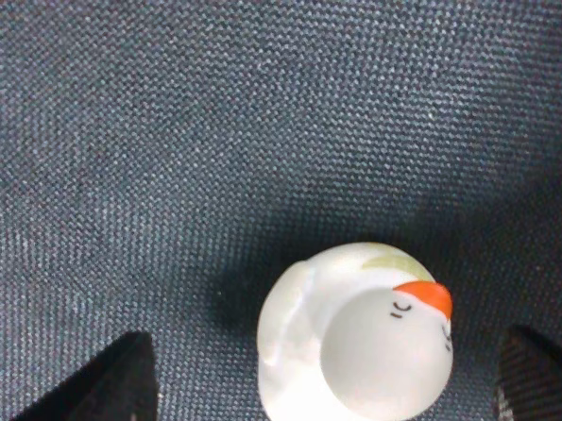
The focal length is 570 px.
**Question:** What's the tool-frame vertical offset between the gripper's line and the duck seen at (354,350) (m)?
**Answer:** up by 0.009 metres

**Question:** How far is the duck seen at (354,350) from me, looking through this camera (m)?
**Answer:** 0.116 metres

